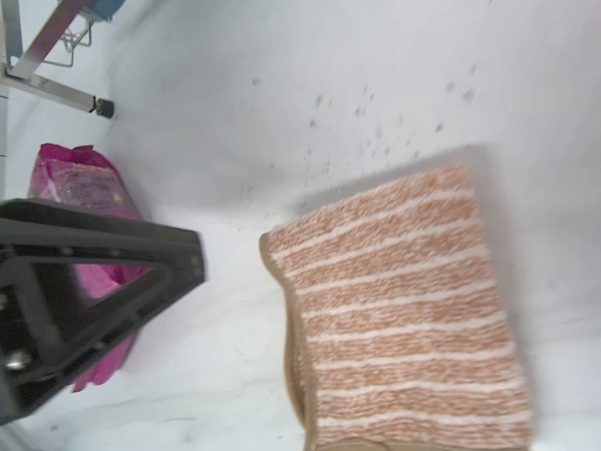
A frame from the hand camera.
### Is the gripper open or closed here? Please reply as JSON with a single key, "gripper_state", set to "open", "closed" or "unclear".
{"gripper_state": "unclear"}

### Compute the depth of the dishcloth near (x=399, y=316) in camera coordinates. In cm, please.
19.1

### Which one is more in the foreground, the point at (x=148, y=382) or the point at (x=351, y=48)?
point at (x=351, y=48)

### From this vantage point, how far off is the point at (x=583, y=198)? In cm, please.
14.8

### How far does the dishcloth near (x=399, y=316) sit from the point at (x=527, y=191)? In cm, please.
8.1

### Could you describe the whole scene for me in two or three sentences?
A pale, slightly marked surface fills most of the view, with a folded-looking striped terry cloth edged in tan near the bottom. On the left, a black angular gripper finger partly covers a shiny magenta packet. A metal frame with a dark foot and something blue stands in the upper left corner.

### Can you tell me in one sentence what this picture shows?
A striped orange-brown and white cloth lies on a white, speckled surface, with a black gripper part and a bright magenta packet at the left.

